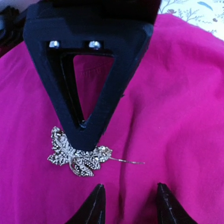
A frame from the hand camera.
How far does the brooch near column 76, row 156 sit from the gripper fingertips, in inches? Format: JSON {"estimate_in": 2}
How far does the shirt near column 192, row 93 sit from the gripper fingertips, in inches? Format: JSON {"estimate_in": 3}
